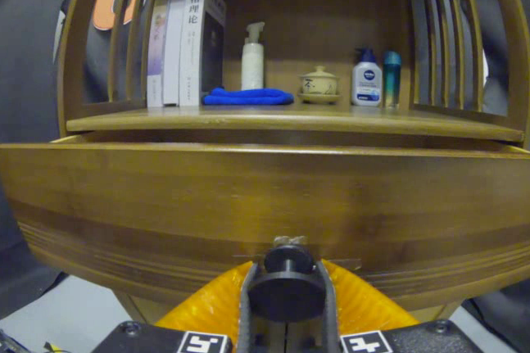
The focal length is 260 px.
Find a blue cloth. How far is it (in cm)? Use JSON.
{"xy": [255, 96], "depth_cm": 42.6}
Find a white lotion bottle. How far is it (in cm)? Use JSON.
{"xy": [252, 61], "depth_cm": 49.4}
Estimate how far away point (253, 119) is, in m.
0.224
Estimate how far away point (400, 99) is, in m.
0.559
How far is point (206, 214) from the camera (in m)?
0.138
